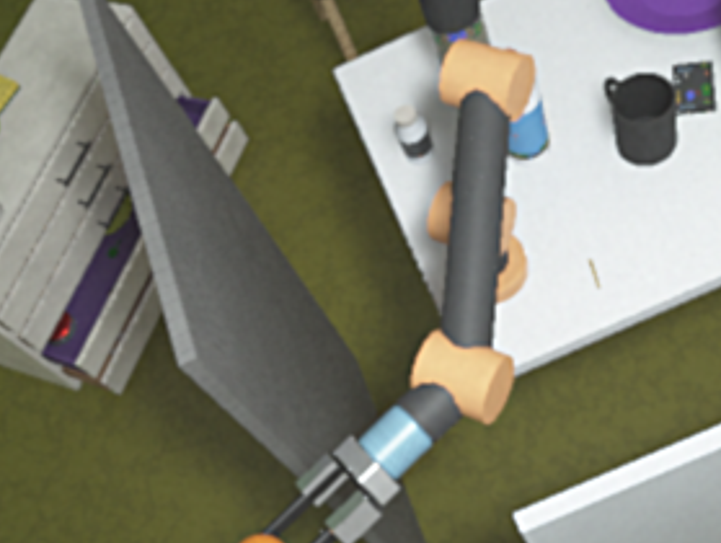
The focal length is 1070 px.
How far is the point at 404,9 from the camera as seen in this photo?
9.408ft

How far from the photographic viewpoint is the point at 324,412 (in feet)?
5.42

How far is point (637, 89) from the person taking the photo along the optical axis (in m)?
1.39

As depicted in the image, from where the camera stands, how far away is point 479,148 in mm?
1145

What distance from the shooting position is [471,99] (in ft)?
3.82

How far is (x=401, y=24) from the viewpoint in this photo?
2844 millimetres

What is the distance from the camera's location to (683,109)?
1432 mm

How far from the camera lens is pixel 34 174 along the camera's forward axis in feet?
7.53

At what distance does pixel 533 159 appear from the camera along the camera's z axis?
4.736 ft
